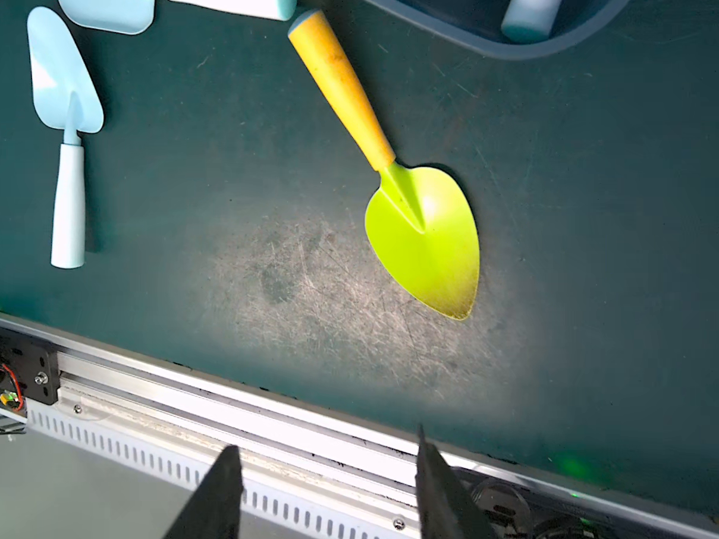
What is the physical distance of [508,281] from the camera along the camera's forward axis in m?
0.293

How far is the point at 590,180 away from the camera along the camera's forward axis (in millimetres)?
265

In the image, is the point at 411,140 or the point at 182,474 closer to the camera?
the point at 411,140

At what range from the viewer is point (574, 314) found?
290mm

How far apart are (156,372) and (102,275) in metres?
0.103

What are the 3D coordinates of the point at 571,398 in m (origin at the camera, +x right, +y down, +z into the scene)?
(0.149, 0.085, 0.307)

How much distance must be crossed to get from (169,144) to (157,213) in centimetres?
5.9

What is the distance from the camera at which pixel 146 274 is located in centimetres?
35.3

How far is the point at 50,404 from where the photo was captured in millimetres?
415

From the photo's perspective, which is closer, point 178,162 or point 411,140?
point 411,140

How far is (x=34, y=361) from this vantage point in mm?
401

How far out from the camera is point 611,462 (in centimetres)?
31.6

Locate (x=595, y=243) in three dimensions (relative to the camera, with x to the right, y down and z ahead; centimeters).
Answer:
(15.0, -1.7, 27.5)

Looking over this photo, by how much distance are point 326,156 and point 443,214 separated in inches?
3.66

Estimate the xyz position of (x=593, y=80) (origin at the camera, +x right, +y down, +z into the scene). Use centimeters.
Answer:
(13.7, -10.5, 24.8)

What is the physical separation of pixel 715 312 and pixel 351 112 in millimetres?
254

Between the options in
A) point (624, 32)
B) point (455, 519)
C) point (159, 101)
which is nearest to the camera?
point (455, 519)

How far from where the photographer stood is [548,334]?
297 mm

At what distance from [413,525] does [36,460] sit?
0.451 m

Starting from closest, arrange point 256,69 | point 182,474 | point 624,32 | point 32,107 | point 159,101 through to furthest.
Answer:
point 624,32 < point 256,69 < point 159,101 < point 32,107 < point 182,474

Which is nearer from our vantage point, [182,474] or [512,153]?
[512,153]

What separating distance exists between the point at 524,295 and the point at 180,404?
1.062 feet

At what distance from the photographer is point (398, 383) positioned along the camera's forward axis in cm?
33.3
